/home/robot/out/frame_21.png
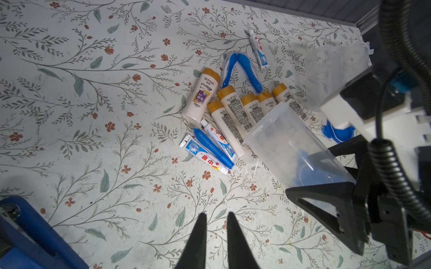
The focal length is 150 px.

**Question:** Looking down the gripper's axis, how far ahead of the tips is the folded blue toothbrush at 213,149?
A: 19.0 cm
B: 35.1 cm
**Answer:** A

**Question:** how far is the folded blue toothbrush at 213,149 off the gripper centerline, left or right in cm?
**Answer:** 0.2 cm left

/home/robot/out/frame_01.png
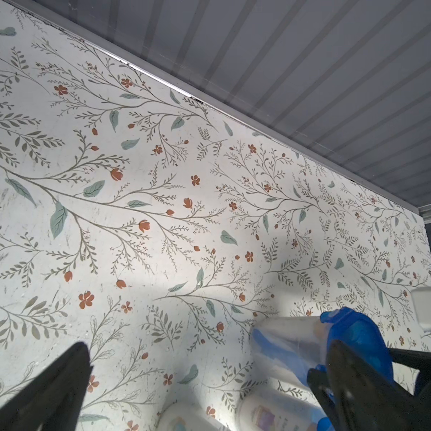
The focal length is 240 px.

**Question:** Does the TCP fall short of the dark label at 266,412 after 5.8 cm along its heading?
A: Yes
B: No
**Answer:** A

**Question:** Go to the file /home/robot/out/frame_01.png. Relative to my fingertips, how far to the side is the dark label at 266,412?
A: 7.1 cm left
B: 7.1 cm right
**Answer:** B

